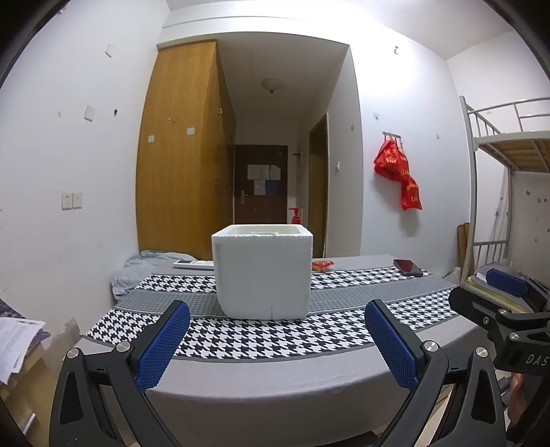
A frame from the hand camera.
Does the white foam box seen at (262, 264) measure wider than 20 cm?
No
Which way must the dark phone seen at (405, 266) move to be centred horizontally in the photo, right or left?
Left
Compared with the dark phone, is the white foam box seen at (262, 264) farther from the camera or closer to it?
Closer
